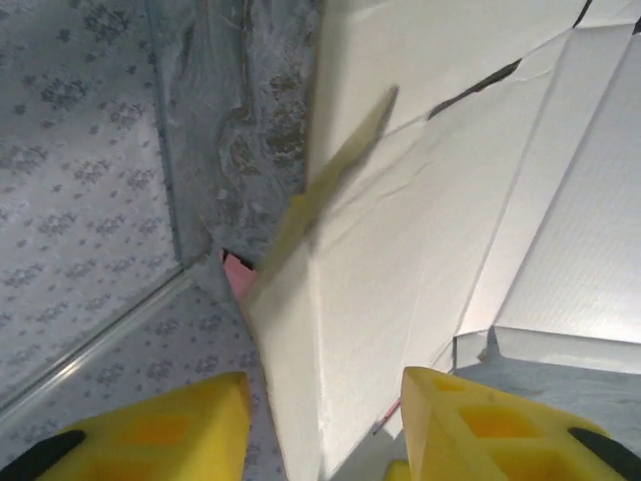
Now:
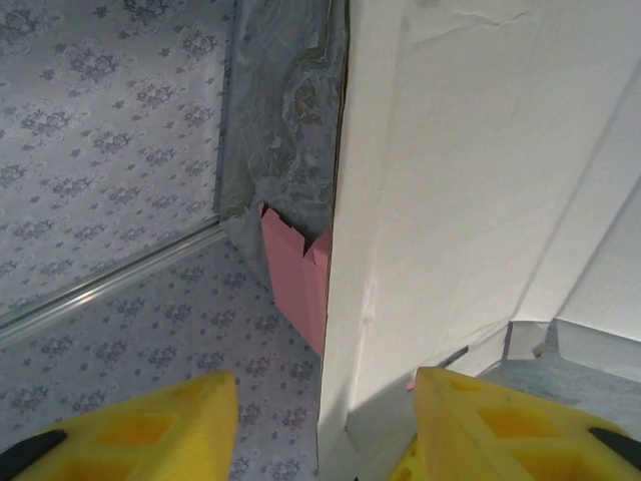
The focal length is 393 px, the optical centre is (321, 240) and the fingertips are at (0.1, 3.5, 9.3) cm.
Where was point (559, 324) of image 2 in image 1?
[496, 330]
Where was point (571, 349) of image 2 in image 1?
[510, 348]
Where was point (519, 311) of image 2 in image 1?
[461, 327]
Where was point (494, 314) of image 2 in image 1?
[440, 336]
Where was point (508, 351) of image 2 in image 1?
[456, 361]
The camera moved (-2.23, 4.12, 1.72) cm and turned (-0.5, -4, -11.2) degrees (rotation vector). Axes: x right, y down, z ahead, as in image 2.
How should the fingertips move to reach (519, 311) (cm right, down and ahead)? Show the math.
Match in image 1: (461, 327)
Lens distortion: small
Without the rotation = (461, 327) rotated by (0.5, 4, 11.2) degrees = (472, 355)
Disparity in x = 472 - 519 = -47 px
Pixels from centre = 472 - 321 = 151 px
Depth = (focal length * move right - pixels from centre * move ahead) / disparity = (393 * (-2.23) - 151 * 1.72) / (-47) = (-876.39 - 259.72) / (-47) = -1136.11 / (-47) = 24.2 cm
Right of the camera = (x - centre x) * depth / focal length = (519 - 321) * 24.2 / 393 = 12.2 cm
Down from the camera = (y - centre y) * depth / focal length = (311 - 240) * 24.2 / 393 = 4.4 cm
From the fingertips = (right, down, depth) - fingertips = (12.2, 4.4, 24.2) - (0.1, 3.5, 9.3) = (12.1, 0.9, 14.9) cm
Between the fingers? no
